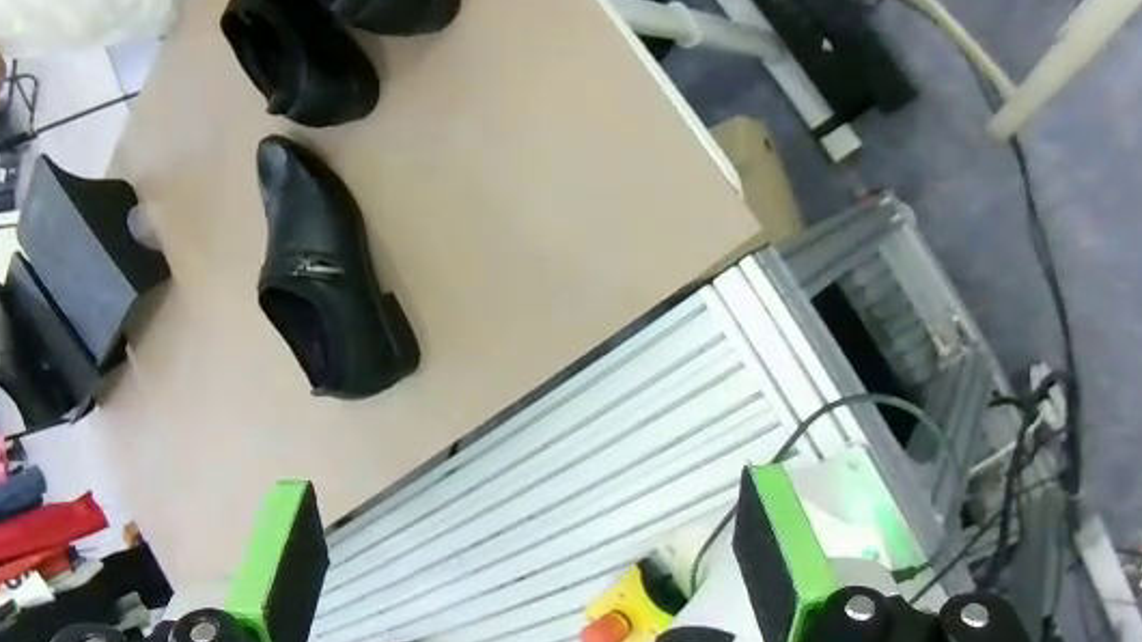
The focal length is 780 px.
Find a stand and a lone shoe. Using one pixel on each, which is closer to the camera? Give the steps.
Stand: pixel (76, 263), depth ~ 95.4 cm
Lone shoe: pixel (328, 276), depth ~ 65.8 cm
Depths: 65.8 < 95.4
Closer to the camera: lone shoe
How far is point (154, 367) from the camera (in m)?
1.044
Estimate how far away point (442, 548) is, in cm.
94.6
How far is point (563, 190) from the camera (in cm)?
57.0
